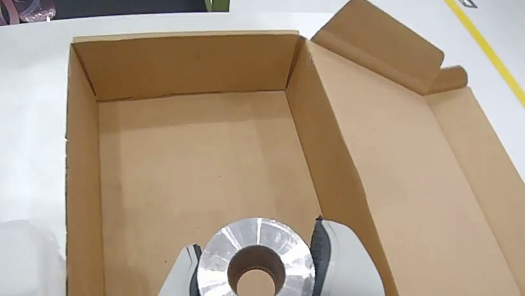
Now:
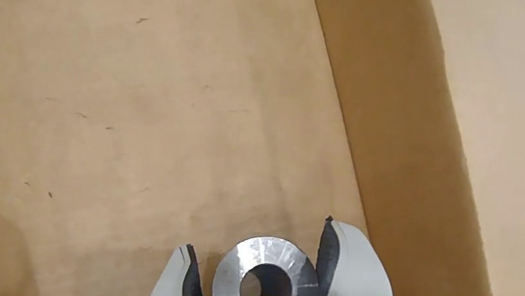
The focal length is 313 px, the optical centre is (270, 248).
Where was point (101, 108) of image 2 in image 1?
[196, 219]
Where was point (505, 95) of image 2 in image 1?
[407, 211]
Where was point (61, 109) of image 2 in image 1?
[175, 219]
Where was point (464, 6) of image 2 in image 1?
[379, 172]
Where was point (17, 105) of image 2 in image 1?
[152, 215]
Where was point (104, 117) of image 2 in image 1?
[198, 223]
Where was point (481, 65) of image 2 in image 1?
[390, 198]
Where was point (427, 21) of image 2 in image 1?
[359, 181]
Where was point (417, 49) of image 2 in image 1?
[357, 192]
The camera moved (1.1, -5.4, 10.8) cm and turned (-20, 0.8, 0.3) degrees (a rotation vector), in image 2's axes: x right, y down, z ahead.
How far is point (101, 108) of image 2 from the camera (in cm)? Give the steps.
Same point in image 1: (196, 219)
Lens distortion: small
Corrected for the turn = (196, 219) rotated by (20, -0.8, -0.3) degrees = (183, 100)
Shift in x = 183 − 101 = 82 px
Pixels from centre = 183 − 270 = -87 px
Depth = (focal length × move right − pixels from centre × move ahead) / shift = (313 × 1.1 − (-87) × 10.8) / 82 = (344.3 − (-939.6)) / 82 = 1283.9 / 82 = 15.7 cm
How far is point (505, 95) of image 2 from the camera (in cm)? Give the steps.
Same point in image 1: (407, 211)
Lens distortion: too large to triangulate
Estimated depth ≈ 12.4 cm
